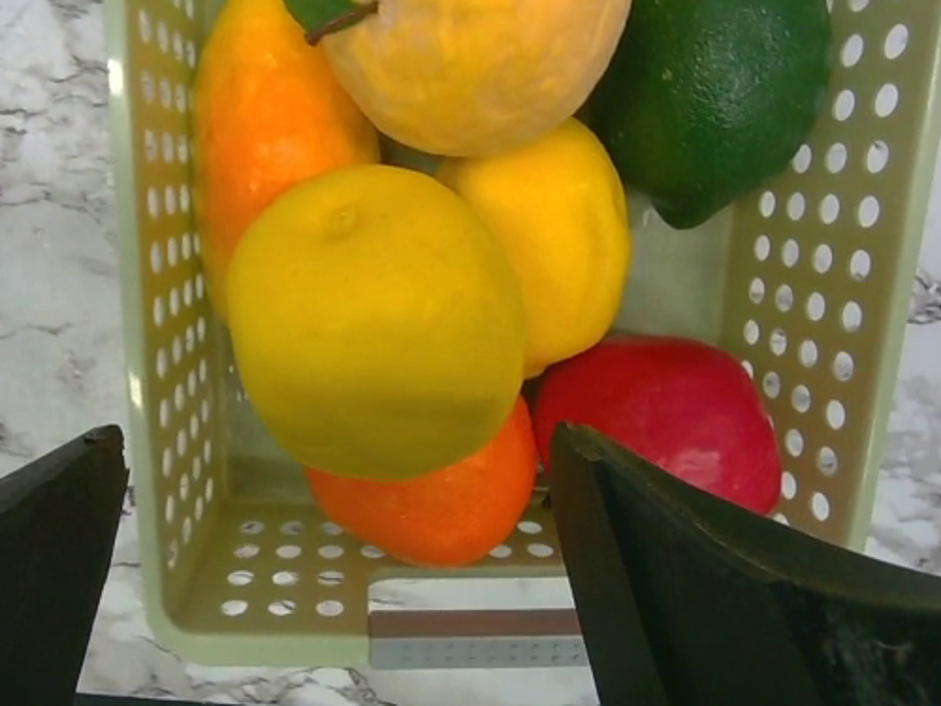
> Would the gripper still be short of the dark green fruit after advancing 0.054 m in the direction it points? Reply YES or NO.
YES.
> Find: distance between gripper tips and the lemon at pixel (377,322). In m, please.
0.027 m.
> L/R offset to the dark green fruit from the tips, in m?
0.100 m to the right.
> The gripper tips — how far from the basket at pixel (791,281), in m?
0.174 m.
